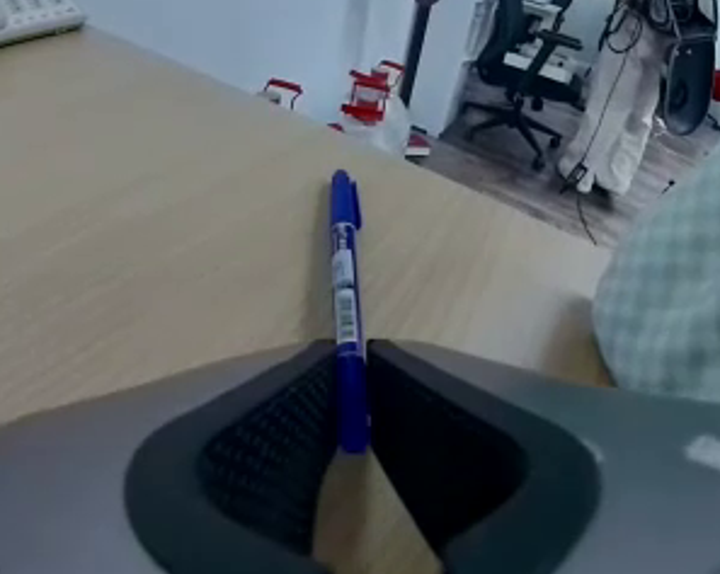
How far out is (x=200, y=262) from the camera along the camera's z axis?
15.1cm

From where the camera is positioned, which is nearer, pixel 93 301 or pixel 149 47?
pixel 93 301

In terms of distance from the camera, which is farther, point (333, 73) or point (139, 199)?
point (333, 73)

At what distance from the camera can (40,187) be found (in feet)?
0.516

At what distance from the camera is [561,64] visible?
1504 millimetres

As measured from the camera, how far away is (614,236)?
1541mm

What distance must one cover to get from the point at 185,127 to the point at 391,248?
0.165m

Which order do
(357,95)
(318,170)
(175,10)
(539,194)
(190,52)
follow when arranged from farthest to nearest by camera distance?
(539,194) → (357,95) → (190,52) → (175,10) → (318,170)

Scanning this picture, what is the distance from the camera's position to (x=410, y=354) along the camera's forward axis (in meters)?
0.107

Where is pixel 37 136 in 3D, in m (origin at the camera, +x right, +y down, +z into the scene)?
(-0.219, -0.084, 0.182)

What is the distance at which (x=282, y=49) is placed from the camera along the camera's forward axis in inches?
34.55

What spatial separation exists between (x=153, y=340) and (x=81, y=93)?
9.93 inches

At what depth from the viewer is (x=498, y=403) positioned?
0.077m

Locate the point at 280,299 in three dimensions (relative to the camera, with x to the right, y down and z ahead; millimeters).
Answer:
(-32, 5, 147)

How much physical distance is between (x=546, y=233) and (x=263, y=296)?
0.158m

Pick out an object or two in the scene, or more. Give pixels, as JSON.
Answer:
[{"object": "blue pen", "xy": [345, 279]}]

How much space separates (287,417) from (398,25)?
1682 millimetres

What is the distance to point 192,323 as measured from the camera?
13.3 cm
